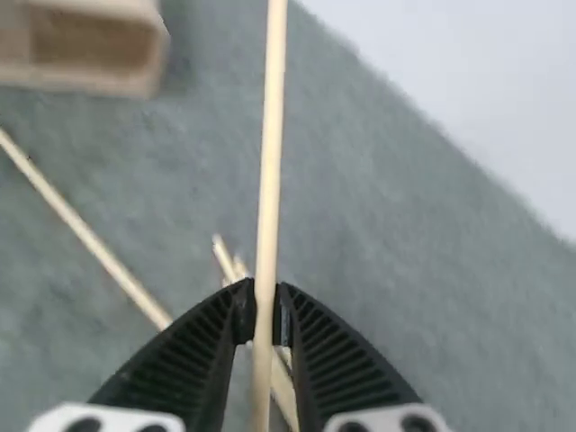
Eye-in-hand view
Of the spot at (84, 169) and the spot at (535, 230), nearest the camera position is the spot at (84, 169).
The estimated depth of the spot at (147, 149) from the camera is 26.1cm.
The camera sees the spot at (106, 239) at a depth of 23.1cm.
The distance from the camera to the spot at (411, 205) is 31.5cm.
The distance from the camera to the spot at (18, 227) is 21.8cm.
